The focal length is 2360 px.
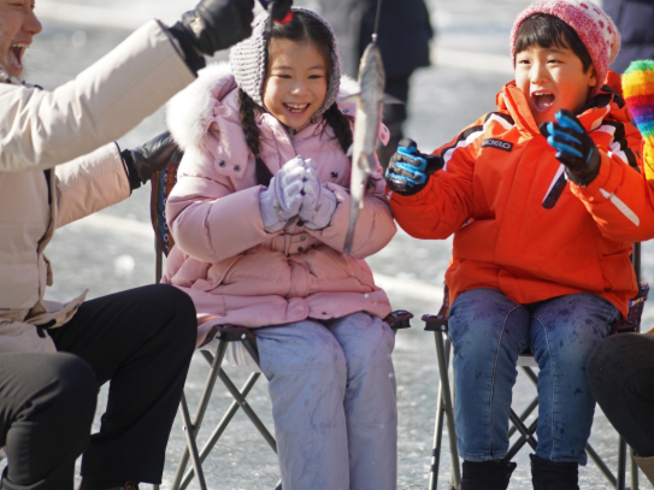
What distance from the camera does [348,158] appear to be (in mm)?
6315

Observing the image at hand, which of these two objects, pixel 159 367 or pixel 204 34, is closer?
pixel 204 34

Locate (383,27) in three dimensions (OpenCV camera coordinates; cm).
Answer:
(26, -102, 1101)

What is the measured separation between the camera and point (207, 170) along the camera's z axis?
6.09m

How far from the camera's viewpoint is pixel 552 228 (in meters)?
6.14

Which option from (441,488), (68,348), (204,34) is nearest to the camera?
(204,34)

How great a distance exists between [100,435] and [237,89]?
3.53ft

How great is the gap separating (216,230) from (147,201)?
7.00 m

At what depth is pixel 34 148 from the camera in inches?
188

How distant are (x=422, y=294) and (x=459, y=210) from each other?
12.9 ft

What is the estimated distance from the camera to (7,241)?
5214mm

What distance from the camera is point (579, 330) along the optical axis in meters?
5.85

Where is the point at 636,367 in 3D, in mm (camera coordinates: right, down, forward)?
(729, 289, 5551)

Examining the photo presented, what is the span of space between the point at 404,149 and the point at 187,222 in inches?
22.8

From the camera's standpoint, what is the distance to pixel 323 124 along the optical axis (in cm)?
636

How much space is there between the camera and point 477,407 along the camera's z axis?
229 inches

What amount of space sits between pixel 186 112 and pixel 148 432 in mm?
869

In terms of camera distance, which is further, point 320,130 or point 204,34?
point 320,130

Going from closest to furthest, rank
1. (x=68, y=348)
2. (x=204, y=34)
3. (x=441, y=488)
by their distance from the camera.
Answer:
(x=204, y=34) < (x=68, y=348) < (x=441, y=488)

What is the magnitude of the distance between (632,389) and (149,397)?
117cm

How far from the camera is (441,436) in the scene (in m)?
6.40

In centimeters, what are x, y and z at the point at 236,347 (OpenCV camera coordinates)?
(-23, 26, 591)

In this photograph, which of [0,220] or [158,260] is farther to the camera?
[158,260]
